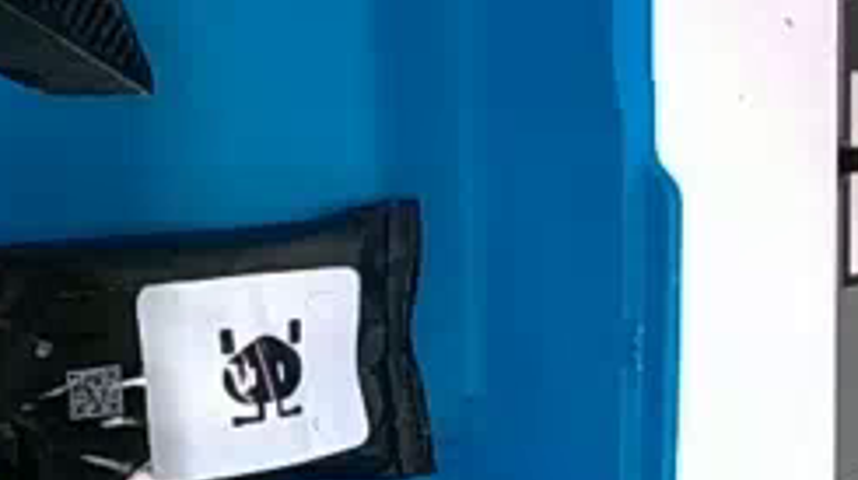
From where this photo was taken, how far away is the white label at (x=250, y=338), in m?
0.221 m.
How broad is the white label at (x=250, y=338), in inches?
2.4 in.
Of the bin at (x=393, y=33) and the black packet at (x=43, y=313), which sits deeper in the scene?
The bin.
